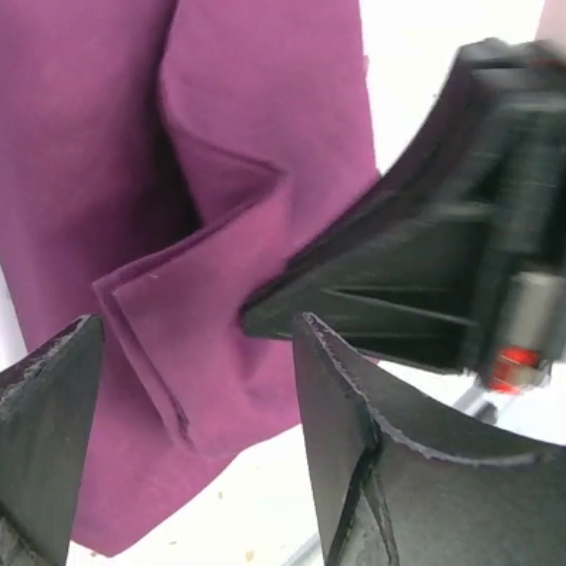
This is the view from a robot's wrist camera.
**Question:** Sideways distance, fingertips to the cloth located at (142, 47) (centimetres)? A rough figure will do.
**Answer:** Approximately 3 cm to the left.

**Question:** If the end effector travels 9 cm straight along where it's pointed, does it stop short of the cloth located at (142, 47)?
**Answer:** yes

